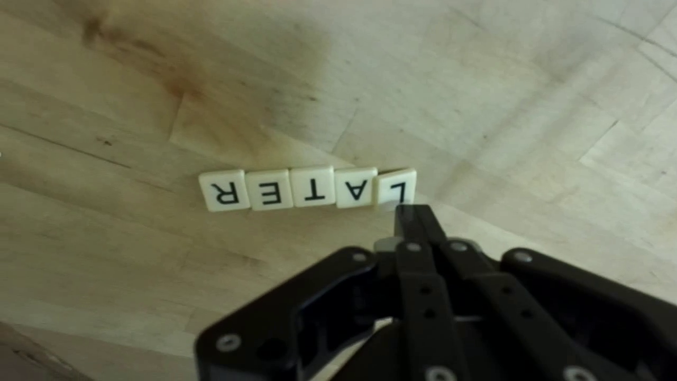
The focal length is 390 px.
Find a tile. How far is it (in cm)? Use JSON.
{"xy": [313, 193], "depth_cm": 17.1}
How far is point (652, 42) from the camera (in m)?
0.149
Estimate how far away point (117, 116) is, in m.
0.146
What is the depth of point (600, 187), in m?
0.189
